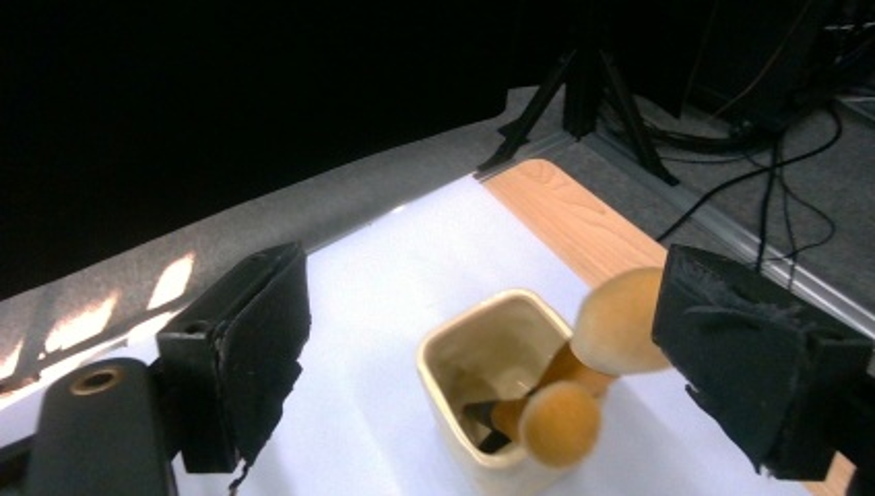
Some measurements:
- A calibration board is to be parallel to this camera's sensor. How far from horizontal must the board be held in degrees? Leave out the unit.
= 41
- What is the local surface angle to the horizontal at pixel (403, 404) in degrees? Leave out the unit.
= 0
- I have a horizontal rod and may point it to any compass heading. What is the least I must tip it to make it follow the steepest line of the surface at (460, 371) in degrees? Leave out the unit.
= 90
